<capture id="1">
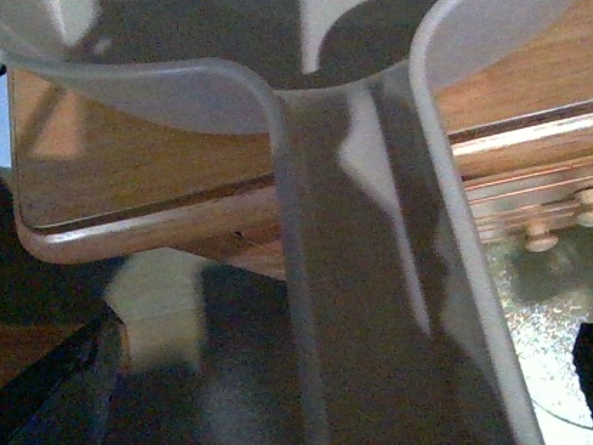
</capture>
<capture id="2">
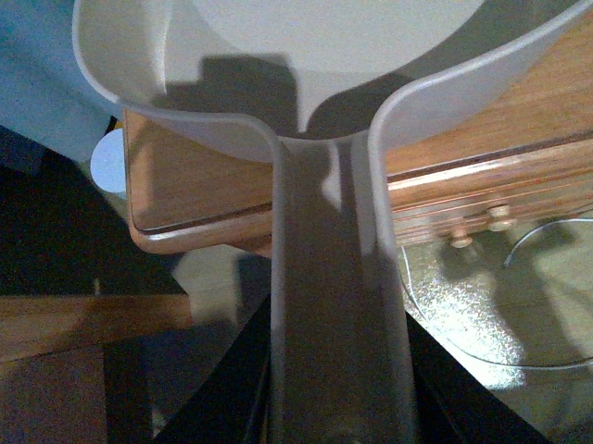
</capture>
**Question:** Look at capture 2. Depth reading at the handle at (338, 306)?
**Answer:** 9.0cm.

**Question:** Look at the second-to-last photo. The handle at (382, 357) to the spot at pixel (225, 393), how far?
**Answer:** 61.9cm.

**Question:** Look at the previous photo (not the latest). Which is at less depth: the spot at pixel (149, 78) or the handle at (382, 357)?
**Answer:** The handle at (382, 357).

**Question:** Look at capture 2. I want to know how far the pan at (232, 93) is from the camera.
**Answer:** 19.2cm.

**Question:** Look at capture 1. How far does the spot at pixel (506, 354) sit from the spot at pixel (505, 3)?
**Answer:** 7.7cm.

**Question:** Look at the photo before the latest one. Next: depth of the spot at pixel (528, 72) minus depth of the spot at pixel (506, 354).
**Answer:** 9.4cm.

